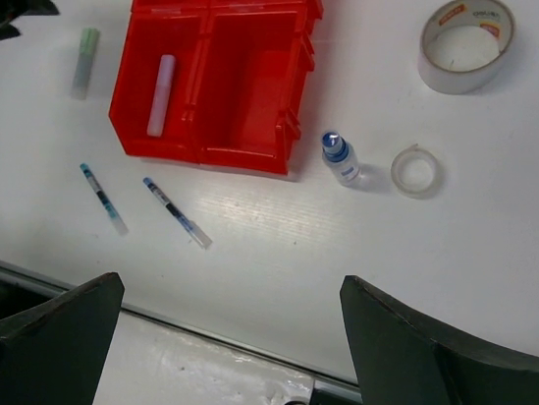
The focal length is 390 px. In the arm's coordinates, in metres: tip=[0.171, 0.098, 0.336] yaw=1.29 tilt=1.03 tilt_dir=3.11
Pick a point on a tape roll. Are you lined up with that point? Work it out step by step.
Tape roll: at (489, 15)
Going straight down, the gripper lands at: (348, 279)
Offset right in the image ≈ 0.153 m
Offset up in the image ≈ 0.269 m
Image right, in the arm's axes = (cos(yaw), sin(yaw)) = (cos(1.29), sin(1.29)) = (0.277, 0.961)
Image up, in the arm's axes = (-sin(yaw), cos(yaw)) = (-0.961, 0.277)
Move = offset right × image right + offset up × image up = 0.153 × (0.277, 0.961) + 0.269 × (-0.961, 0.277) = (-0.216, 0.222) m
New position = tip + move = (0.171, 0.098) + (-0.216, 0.222) = (-0.045, 0.320) m
Distance to move = √((-0.216)² + 0.222²) = 0.310 m
Lined up (within 0.02 m)? 0.310 ≥ 0.02, so no
